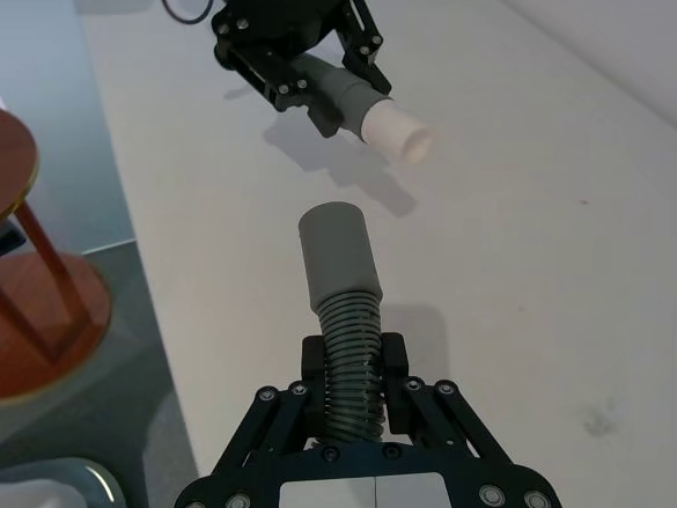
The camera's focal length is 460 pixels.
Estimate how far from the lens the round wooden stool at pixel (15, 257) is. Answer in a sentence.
The round wooden stool at pixel (15, 257) is at a depth of 105.1 centimetres.

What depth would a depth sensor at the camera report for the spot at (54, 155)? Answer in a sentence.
The range from the camera to the spot at (54, 155) is 90.1 centimetres.

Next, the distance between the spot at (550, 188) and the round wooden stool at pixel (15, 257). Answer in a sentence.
A string stretched from the spot at (550, 188) to the round wooden stool at pixel (15, 257) would measure 116.4 centimetres.

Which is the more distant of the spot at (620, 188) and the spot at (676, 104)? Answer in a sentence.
Comparing how far the spot at (620, 188) and the spot at (676, 104) are from the camera, the farther is the spot at (676, 104).

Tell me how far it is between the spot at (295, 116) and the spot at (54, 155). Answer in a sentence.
distance from the spot at (295, 116) to the spot at (54, 155) is roughly 77.5 centimetres

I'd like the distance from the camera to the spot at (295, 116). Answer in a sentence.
From the viewpoint of this photo, the spot at (295, 116) is 34.8 centimetres away.

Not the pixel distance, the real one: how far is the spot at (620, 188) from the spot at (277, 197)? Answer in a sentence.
Between the spot at (620, 188) and the spot at (277, 197), the distance is 25.0 centimetres.

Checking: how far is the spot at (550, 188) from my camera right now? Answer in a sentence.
Along the camera's viewing axis, the spot at (550, 188) is 32.8 centimetres out.

